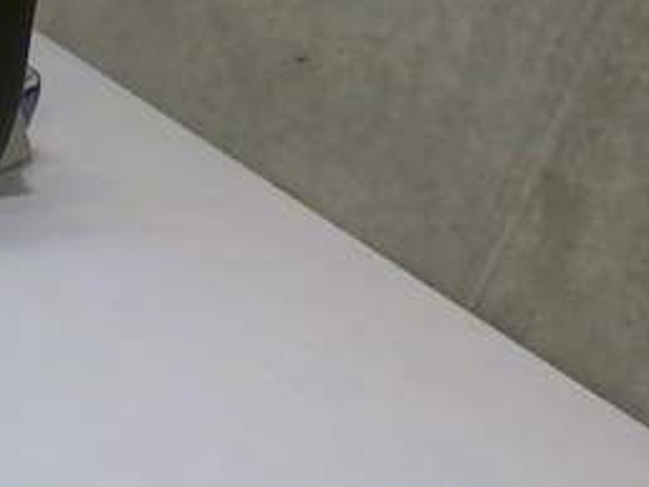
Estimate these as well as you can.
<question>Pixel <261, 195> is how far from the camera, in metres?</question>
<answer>0.786 metres or so.</answer>
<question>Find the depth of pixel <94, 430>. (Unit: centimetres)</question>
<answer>45.7 centimetres, roughly.</answer>
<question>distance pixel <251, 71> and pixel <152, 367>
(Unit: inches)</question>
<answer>The distance is about 14.1 inches.</answer>
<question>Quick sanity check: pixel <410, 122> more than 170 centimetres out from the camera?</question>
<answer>no</answer>
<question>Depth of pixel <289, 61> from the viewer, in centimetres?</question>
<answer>About 79.2 centimetres.</answer>
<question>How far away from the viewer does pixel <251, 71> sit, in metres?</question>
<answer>Its depth is about 0.813 metres.</answer>
